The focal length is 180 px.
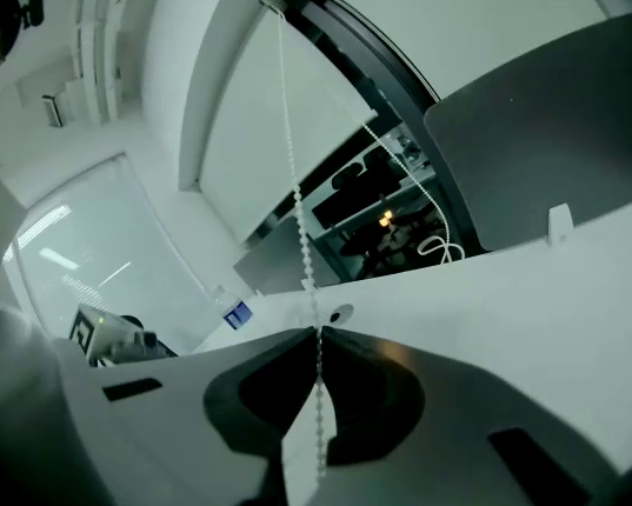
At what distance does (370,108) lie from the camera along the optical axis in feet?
1.280

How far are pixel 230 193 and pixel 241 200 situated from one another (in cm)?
12.6

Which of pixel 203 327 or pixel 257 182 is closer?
pixel 257 182

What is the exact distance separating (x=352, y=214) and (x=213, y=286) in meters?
1.231

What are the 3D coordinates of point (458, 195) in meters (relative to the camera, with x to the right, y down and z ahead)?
(0.455, -0.176, 0.456)

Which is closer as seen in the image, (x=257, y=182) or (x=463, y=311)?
(x=463, y=311)

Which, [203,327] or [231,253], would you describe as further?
[231,253]

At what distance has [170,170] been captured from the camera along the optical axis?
43.35 inches

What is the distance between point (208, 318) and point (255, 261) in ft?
2.473

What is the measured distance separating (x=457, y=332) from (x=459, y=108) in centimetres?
28.5

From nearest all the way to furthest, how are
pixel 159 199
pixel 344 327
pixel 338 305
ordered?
pixel 344 327 < pixel 338 305 < pixel 159 199

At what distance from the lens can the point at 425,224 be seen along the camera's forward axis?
5.576 feet

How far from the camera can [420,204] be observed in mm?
1536

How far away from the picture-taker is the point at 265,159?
706 mm

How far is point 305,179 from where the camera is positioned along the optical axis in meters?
0.678

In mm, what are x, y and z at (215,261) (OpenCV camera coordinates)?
(-757, 75, 1254)

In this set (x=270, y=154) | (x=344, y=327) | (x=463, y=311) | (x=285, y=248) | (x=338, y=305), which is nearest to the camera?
(x=463, y=311)

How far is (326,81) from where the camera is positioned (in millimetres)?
394

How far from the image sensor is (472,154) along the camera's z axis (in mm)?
160

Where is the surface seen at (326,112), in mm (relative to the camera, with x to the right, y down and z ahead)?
(31, -435, 455)

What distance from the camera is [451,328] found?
0.201 meters

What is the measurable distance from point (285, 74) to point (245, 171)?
1.650 feet

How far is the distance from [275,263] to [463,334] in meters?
0.596
